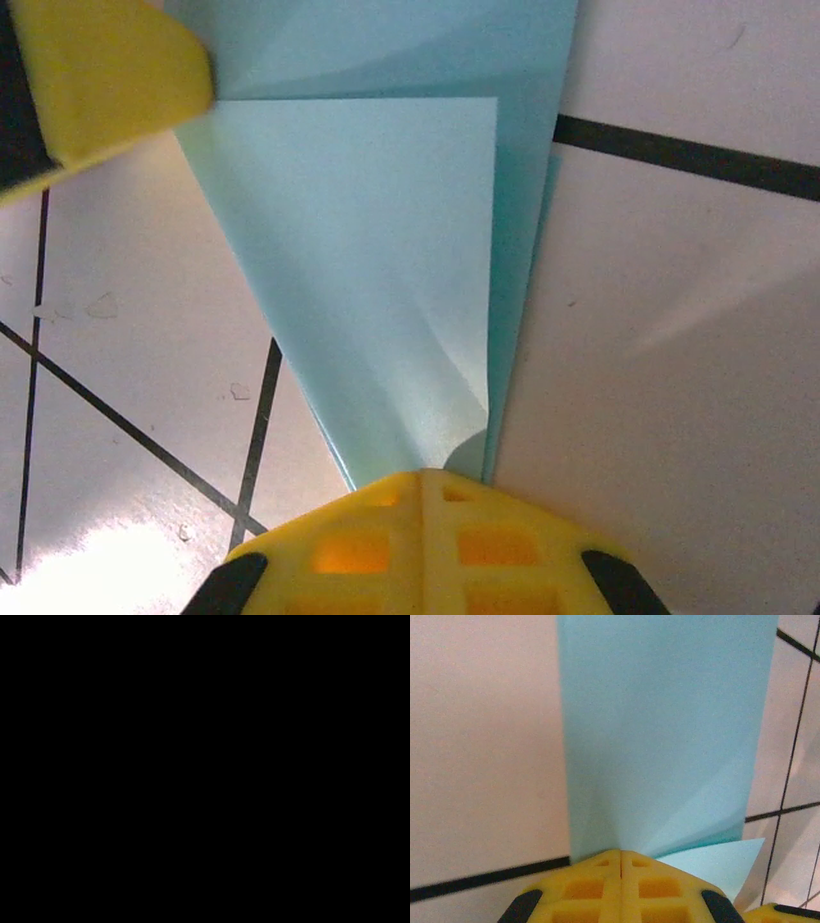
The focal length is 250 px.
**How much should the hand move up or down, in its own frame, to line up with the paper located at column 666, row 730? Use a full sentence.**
In the wrist view, the vertical jog that puts the tool tip in line with the paper located at column 666, row 730 is 0.043 m up.

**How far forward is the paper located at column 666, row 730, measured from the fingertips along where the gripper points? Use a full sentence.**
The approach-axis offset between the TCP and the paper located at column 666, row 730 is 0.025 m.

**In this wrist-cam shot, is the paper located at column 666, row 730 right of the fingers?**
Yes.

